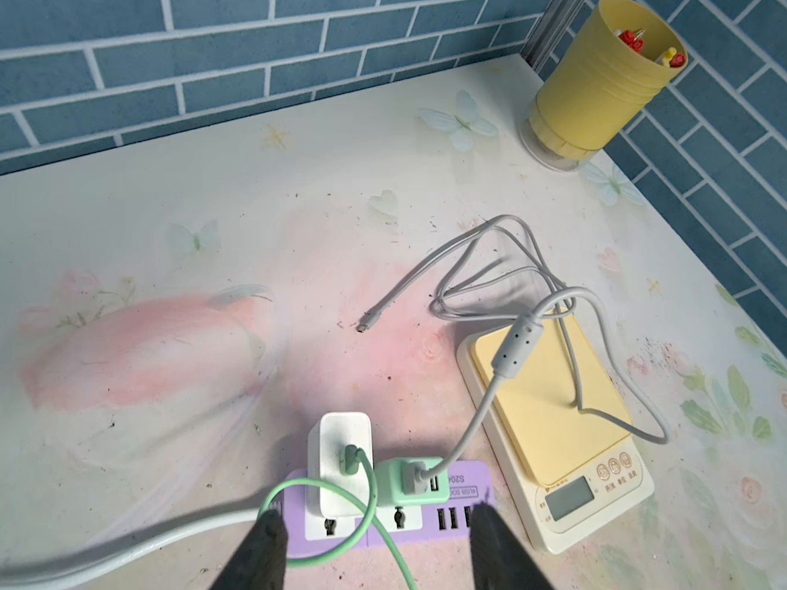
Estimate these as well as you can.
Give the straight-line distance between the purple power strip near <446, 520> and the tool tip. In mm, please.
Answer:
225 mm
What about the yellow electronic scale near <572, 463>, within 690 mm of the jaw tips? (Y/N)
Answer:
Y
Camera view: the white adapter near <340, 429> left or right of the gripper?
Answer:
left
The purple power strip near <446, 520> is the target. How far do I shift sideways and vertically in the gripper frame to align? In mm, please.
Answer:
right 50 mm and down 182 mm
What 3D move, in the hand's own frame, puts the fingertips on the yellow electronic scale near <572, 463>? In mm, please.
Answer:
right 163 mm, down 184 mm and forward 169 mm
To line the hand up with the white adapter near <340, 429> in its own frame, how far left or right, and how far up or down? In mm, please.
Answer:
left 22 mm and down 90 mm
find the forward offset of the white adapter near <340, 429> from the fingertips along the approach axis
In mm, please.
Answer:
112 mm
